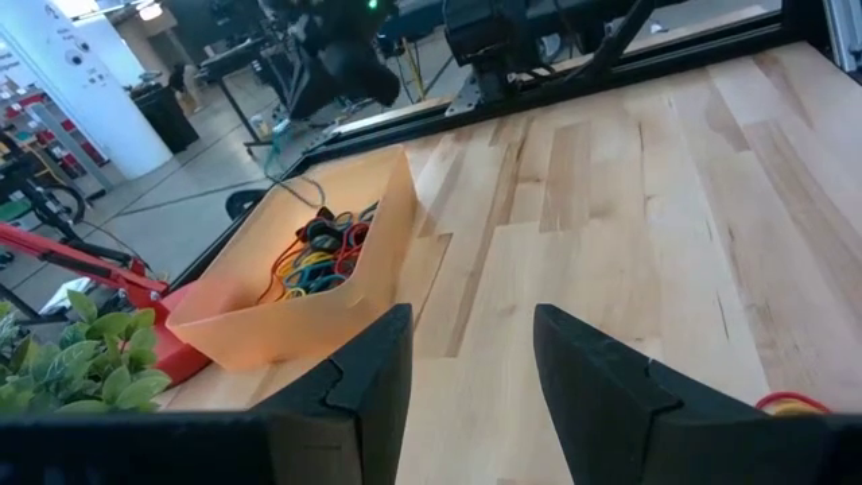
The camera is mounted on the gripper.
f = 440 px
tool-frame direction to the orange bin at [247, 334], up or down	down
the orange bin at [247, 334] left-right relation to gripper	left
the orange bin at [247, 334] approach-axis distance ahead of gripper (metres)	0.21
